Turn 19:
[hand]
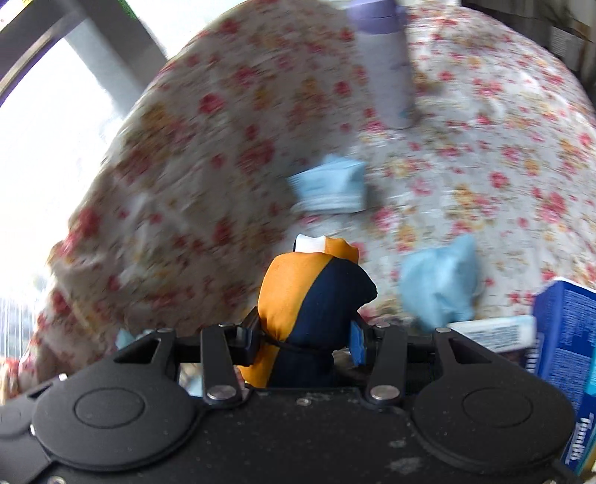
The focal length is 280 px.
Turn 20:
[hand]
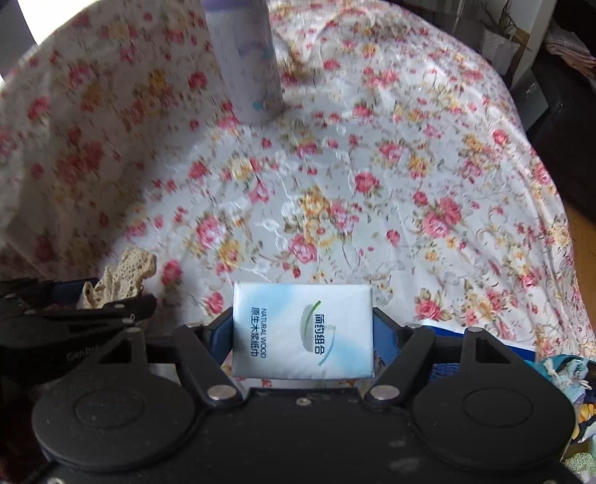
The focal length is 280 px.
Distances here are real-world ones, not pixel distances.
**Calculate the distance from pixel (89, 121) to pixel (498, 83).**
roughly 62.8 cm

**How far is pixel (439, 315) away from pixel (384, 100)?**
The distance is about 26.7 cm.

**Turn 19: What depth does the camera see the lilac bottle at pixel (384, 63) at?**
Approximately 26.6 cm.

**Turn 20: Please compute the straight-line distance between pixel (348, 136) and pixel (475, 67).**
Close to 36.8 cm.

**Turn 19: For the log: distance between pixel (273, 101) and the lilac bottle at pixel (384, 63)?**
It comes to 13.9 cm.

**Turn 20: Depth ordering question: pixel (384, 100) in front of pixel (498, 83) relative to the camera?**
yep

